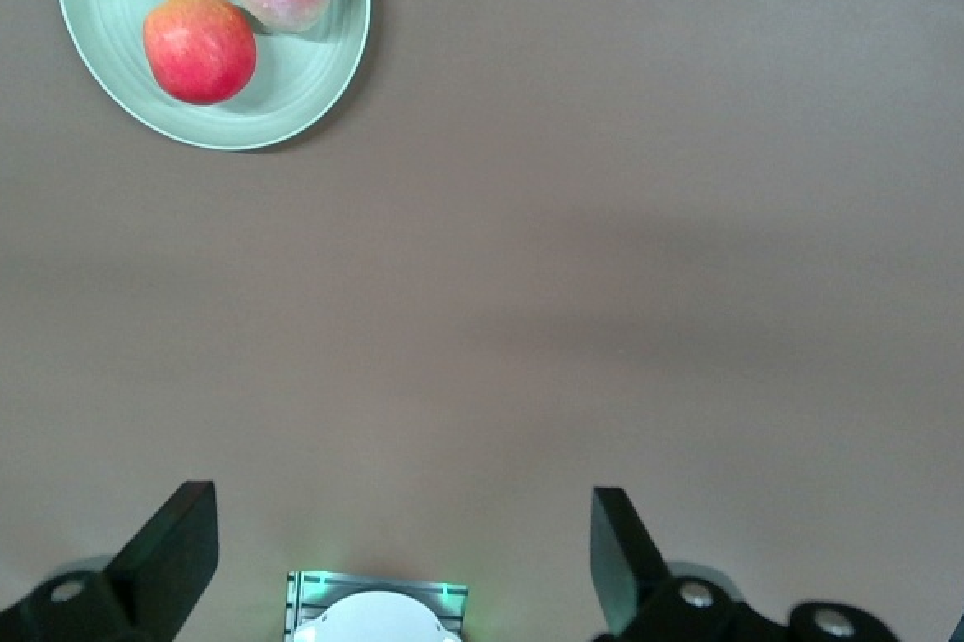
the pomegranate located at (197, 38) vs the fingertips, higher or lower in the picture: higher
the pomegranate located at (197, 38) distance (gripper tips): 33.0 centimetres
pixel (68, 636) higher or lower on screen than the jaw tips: lower
